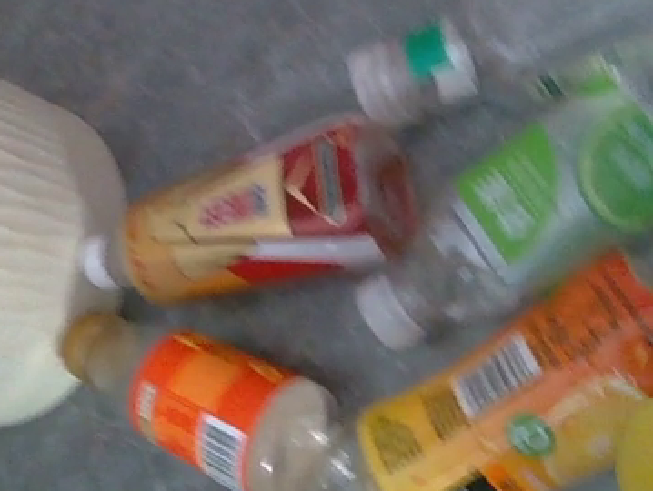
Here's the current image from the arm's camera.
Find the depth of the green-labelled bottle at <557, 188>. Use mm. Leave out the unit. 272
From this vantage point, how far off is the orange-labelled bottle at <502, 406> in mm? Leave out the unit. 269
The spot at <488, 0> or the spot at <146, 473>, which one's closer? spot at <488, 0>
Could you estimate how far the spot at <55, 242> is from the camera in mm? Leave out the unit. 375
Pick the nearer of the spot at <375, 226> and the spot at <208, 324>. spot at <375, 226>
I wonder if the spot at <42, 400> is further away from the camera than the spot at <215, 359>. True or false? true
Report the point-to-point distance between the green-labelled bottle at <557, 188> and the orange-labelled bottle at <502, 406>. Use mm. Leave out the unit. 82
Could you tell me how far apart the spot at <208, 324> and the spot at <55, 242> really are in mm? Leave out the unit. 96
